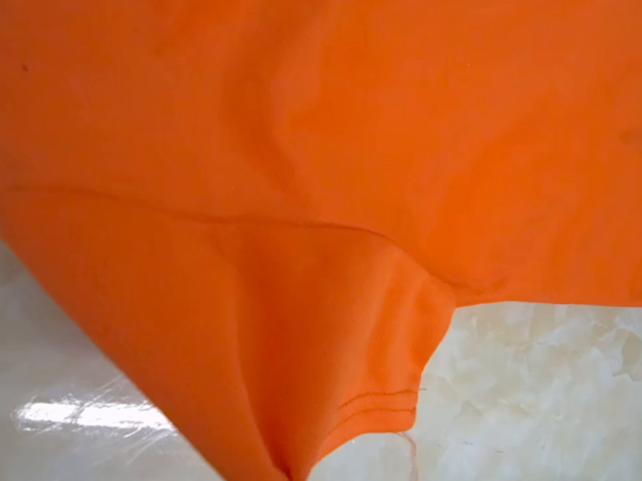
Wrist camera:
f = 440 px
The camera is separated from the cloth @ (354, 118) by 0.171 metres.
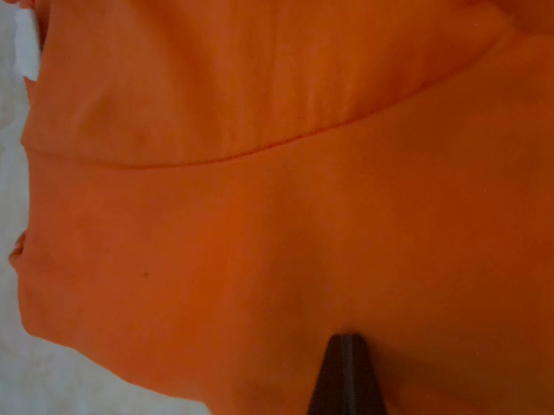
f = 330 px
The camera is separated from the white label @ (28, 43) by 0.160 metres.
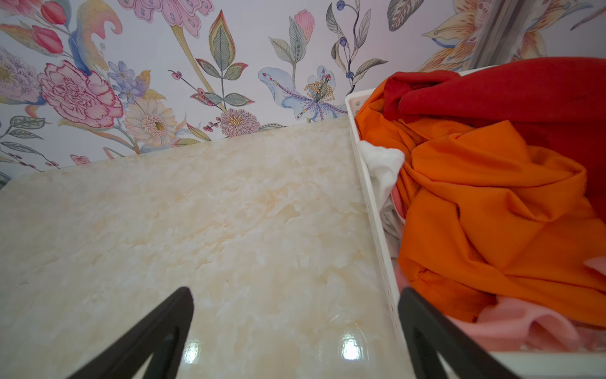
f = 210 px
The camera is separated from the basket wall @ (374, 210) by 0.234 metres.
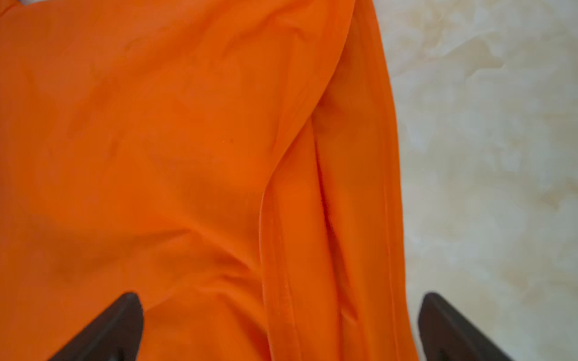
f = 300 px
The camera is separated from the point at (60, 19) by 0.301 metres.
